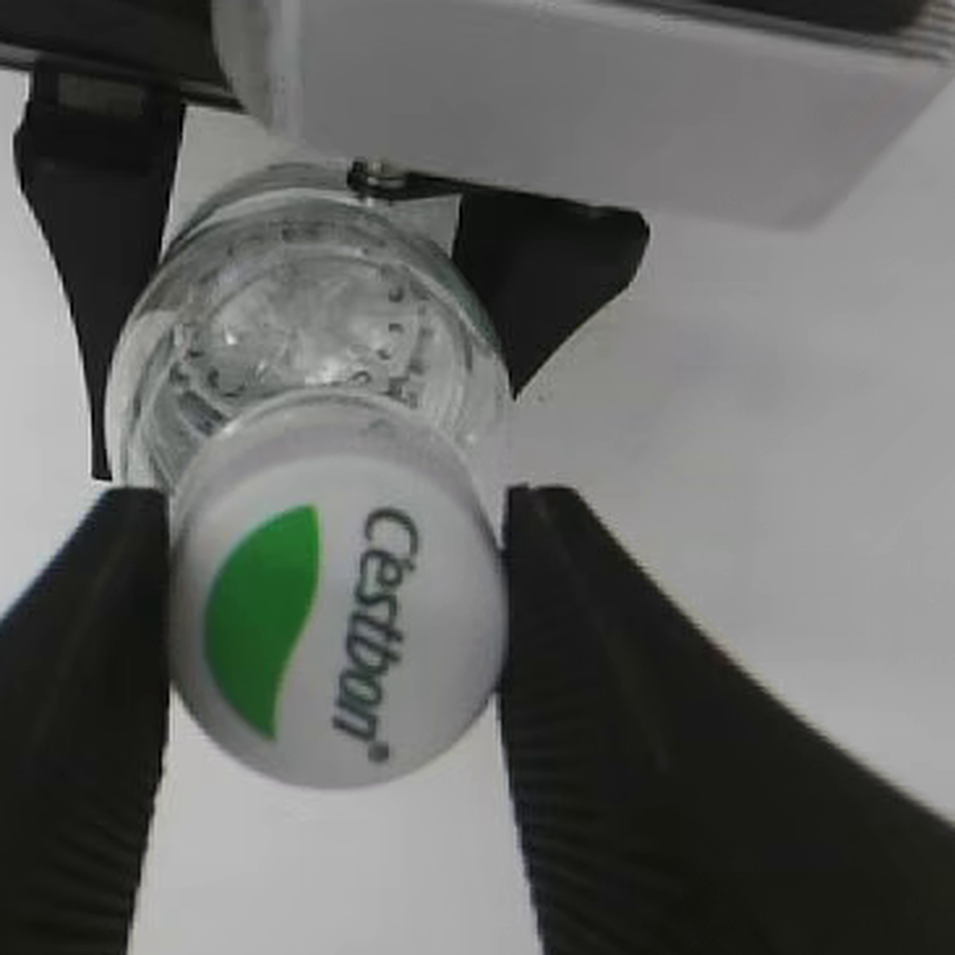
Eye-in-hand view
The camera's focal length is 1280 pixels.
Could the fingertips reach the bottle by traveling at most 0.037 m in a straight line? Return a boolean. True
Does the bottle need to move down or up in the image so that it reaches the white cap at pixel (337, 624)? down
